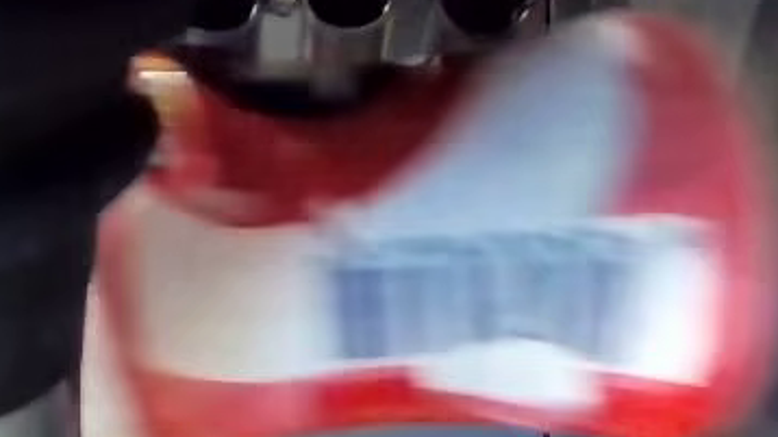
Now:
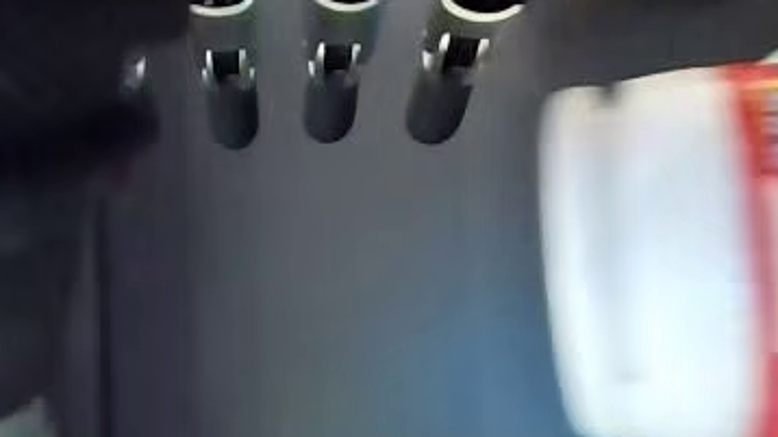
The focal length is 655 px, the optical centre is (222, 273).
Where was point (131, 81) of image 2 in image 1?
on the gripper
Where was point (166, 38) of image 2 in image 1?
on the gripper
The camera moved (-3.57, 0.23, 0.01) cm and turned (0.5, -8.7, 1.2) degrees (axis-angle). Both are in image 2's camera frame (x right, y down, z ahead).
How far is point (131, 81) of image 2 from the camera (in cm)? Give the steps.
Match in image 1: it moves with the camera, so can't triangulate
Depth by eye: about 6.2 cm
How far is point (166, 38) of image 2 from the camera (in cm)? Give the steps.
Match in image 1: it moves with the camera, so can't triangulate
Depth by eye: about 6.1 cm
